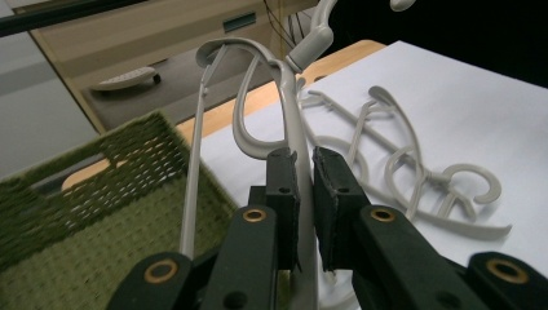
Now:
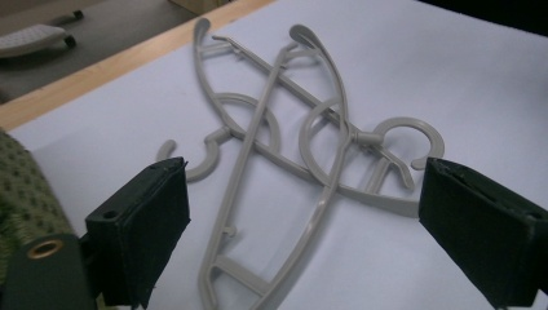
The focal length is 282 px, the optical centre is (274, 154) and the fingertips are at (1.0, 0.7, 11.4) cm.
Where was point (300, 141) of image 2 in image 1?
[386, 176]
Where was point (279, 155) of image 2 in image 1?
[368, 185]
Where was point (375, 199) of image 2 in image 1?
[445, 223]
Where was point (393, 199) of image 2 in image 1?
[460, 223]
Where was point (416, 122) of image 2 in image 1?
[478, 168]
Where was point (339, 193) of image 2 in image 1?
[416, 216]
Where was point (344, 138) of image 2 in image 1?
[420, 176]
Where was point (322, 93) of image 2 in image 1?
[398, 141]
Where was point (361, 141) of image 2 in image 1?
[432, 179]
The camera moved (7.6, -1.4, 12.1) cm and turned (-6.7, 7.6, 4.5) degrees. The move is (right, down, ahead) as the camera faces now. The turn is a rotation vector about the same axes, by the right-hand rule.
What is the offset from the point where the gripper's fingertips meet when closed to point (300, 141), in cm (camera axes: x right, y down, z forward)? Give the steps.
In image 1: (386, 176)
Lens distortion: small
Without the rotation = (386, 176) rotated by (6.7, -7.6, -4.5) degrees = (345, 136)
Disparity in x = 345 - 300 = 45 px
Pixels from centre = 345 - 274 = 71 px
Depth = (focal length * move right - pixels from centre * move ahead) / disparity = (282 * 7.6 - 71 * 12.1) / 45 = (2143.2 - 859.1) / 45 = 1284.1 / 45 = 28.5 cm
Right of the camera = (x - centre x) * depth / focal length = (300 - 274) * 28.5 / 282 = 2.6 cm
Down from the camera = (y - centre y) * depth / focal length = (141 - 154) * 28.5 / 282 = -1.3 cm
Offset = (right, down, depth) - fingertips = (2.6, -1.3, 28.5) - (1.0, 0.7, 11.4) = (1.6, -2.0, 17.1) cm
If I closed now, would that point be between the fingertips? no
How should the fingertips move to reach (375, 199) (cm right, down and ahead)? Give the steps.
In image 1: (445, 223)
Lens distortion: small
Without the rotation = (445, 223) rotated by (6.7, -7.6, -4.5) degrees = (398, 174)
Disparity in y = 174 - 199 = -25 px
Pixels from centre = 174 - 154 = 20 px
Depth = (focal length * move down - pixels from centre * move ahead) / disparity = (282 * (-1.4) - 20 * 12.1) / (-25) = (-394.8 - 242) / (-25) = -636.8 / (-25) = 25.5 cm
Right of the camera = (x - centre x) * depth / focal length = (375 - 274) * 25.5 / 282 = 9.1 cm
Down from the camera = (y - centre y) * depth / focal length = (199 - 154) * 25.5 / 282 = 4.1 cm
Offset = (right, down, depth) - fingertips = (9.1, 4.1, 25.5) - (1.0, 0.7, 11.4) = (8.1, 3.4, 14.1) cm
If I closed now, would that point be between the fingertips? no
